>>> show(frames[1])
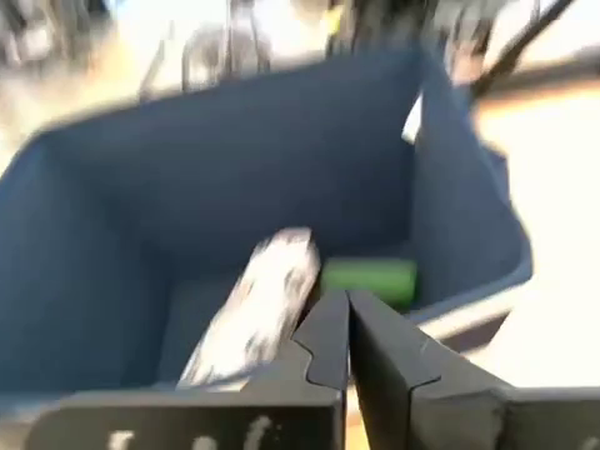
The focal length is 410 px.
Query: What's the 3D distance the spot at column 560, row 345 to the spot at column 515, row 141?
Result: The distance is about 12.2 inches.
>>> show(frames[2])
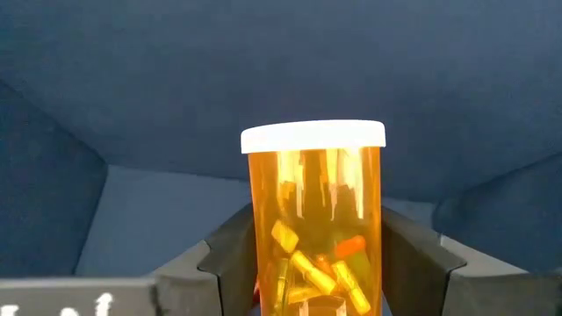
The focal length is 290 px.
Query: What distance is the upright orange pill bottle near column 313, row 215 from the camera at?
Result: It's 3.0 inches away.
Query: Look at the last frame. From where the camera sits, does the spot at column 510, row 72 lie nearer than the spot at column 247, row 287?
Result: No
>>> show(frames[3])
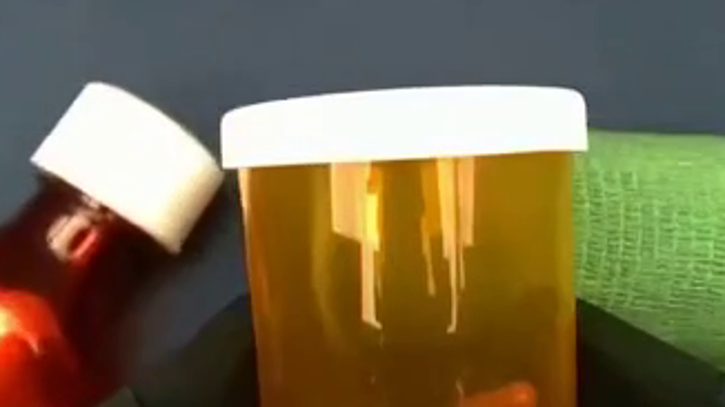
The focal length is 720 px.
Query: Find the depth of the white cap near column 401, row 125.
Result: Roughly 3.0 inches from the viewpoint.
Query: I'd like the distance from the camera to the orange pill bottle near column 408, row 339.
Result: It's 3.1 inches away.
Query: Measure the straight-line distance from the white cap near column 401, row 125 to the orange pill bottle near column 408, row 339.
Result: My estimate is 0.9 inches.
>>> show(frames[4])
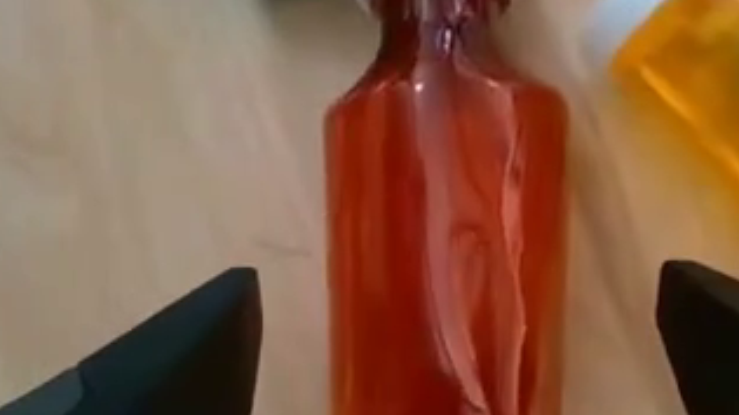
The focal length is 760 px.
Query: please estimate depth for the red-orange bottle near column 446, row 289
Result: Close to 4.2 inches.
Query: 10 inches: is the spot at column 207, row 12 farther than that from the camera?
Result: No
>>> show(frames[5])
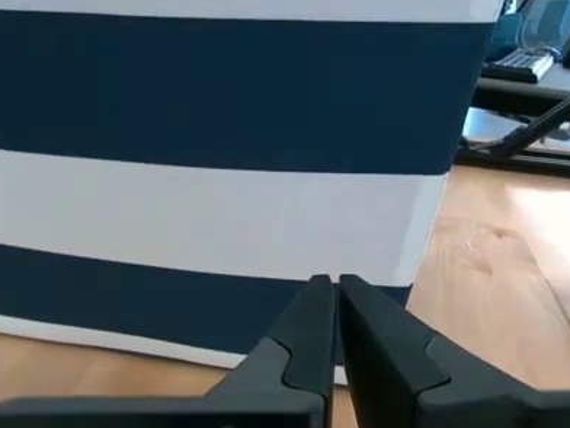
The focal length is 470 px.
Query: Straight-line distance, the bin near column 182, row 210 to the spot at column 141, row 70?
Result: It's about 2.8 inches.
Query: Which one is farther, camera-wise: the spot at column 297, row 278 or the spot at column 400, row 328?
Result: That's the spot at column 297, row 278.
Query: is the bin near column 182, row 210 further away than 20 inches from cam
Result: No
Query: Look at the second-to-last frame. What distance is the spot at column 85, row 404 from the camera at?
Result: Estimated at 2.7 inches.
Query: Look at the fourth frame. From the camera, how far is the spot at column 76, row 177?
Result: 6.1 inches from the camera.
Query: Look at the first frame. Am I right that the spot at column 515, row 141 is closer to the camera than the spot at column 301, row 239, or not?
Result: No
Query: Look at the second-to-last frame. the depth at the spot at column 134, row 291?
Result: I'd say 5.9 inches.
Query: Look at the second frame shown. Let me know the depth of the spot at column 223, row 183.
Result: The depth is 10.4 inches.
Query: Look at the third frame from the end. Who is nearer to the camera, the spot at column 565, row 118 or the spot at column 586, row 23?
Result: The nearer one is the spot at column 565, row 118.
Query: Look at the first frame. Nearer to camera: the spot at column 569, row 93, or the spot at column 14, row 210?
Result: The spot at column 14, row 210, it seems.
